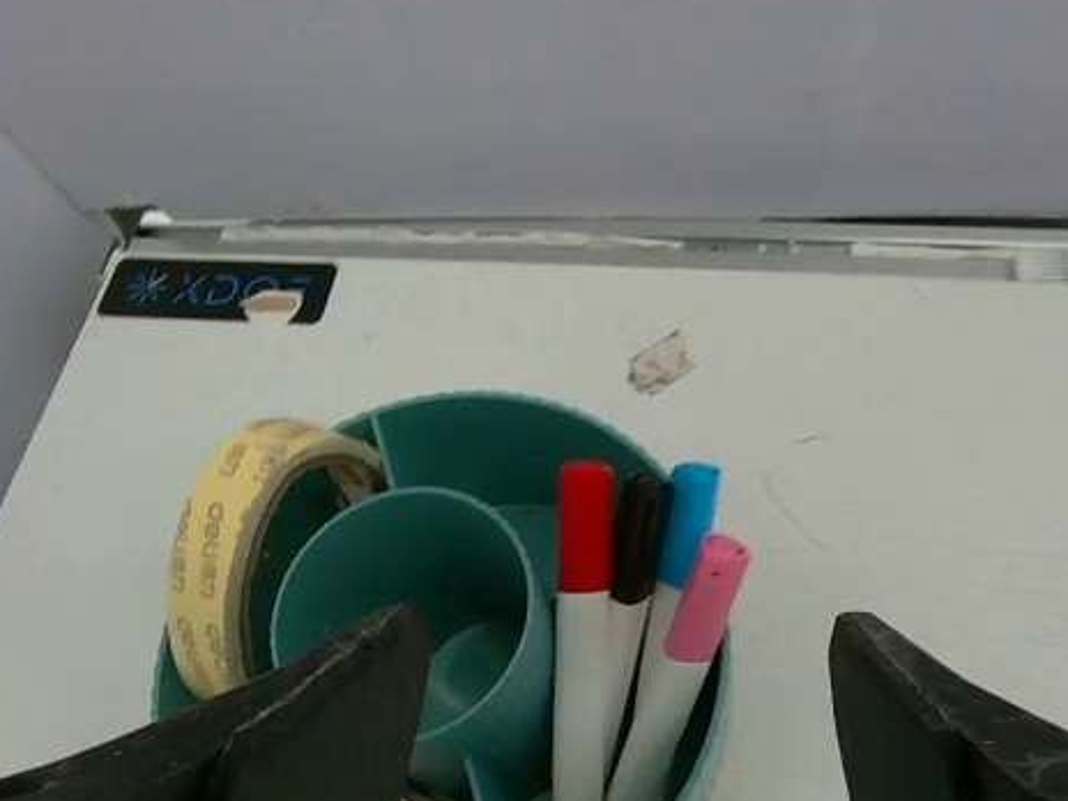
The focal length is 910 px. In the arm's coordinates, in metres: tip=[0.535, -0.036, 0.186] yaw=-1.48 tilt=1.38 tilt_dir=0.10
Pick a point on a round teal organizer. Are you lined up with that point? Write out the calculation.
Round teal organizer: at (473, 461)
Spot straight below the gripper: (657, 756)
Offset right in the image ≈ -0.058 m
Offset up in the image ≈ 0.093 m
Image right, in the arm's axes = (cos(yaw), sin(yaw)) = (cos(-1.48), sin(-1.48)) = (0.091, -0.996)
Image up, in the arm's axes = (-sin(yaw), cos(yaw)) = (0.996, 0.091)
Move = offset right * image right + offset up * image up = -0.058 * (0.091, -0.996) + 0.093 * (0.996, 0.091) = (0.087, 0.066) m
Target = tip + move = (0.535, -0.036) + (0.087, 0.066) = (0.622, 0.030) m
Length of the move = sqrt(0.087^2 + 0.066^2) = 0.109 m
Lined up (within 0.02 m)? 0.109 >= 0.02, so no
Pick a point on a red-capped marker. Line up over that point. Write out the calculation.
Red-capped marker: at (585, 509)
Spot straight below the gripper: (657, 756)
Offset right in the image ≈ -0.013 m
Offset up in the image ≈ 0.045 m
Image right, in the arm's axes = (cos(yaw), sin(yaw)) = (cos(-1.48), sin(-1.48)) = (0.091, -0.996)
Image up, in the arm's axes = (-sin(yaw), cos(yaw)) = (0.996, 0.091)
Move = offset right * image right + offset up * image up = -0.013 * (0.091, -0.996) + 0.045 * (0.996, 0.091) = (0.044, 0.017) m
Target = tip + move = (0.535, -0.036) + (0.044, 0.017) = (0.579, -0.019) m
Length of the move = sqrt(0.044^2 + 0.017^2) = 0.047 m
Lined up to begin with (within 0.02 m)? 0.047 >= 0.02, so no
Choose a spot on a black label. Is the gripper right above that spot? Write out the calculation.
Black label: at (150, 288)
Spot straight below the gripper: (657, 756)
Offset right in the image ≈ -0.242 m
Offset up in the image ≈ 0.237 m
Image right, in the arm's axes = (cos(yaw), sin(yaw)) = (cos(-1.48), sin(-1.48)) = (0.091, -0.996)
Image up, in the arm's axes = (-sin(yaw), cos(yaw)) = (0.996, 0.091)
Move = offset right * image right + offset up * image up = -0.242 * (0.091, -0.996) + 0.237 * (0.996, 0.091) = (0.214, 0.263) m
Target = tip + move = (0.535, -0.036) + (0.214, 0.263) = (0.749, 0.227) m
Length of the move = sqrt(0.214^2 + 0.263^2) = 0.339 m
Lined up (within 0.02 m)? 0.339 >= 0.02, so no
